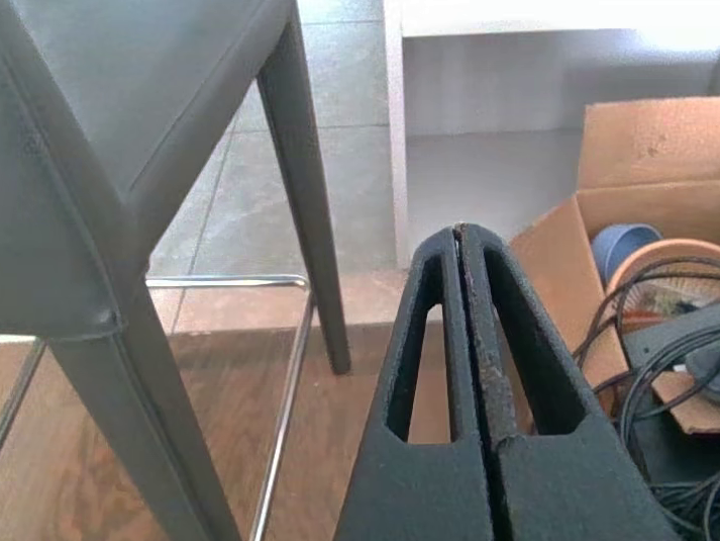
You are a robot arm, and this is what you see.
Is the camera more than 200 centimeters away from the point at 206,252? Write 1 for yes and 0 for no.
0
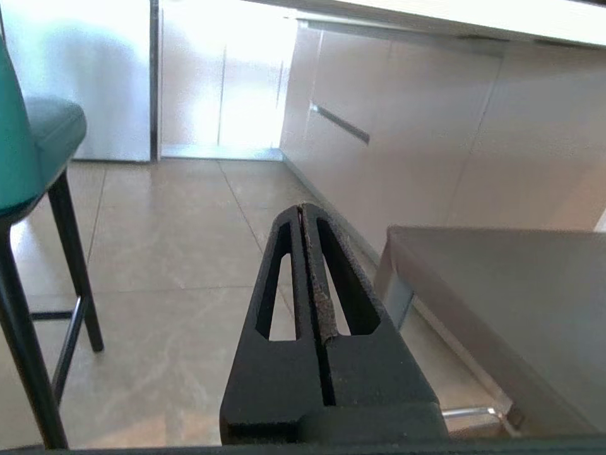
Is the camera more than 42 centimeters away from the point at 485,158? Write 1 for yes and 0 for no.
1
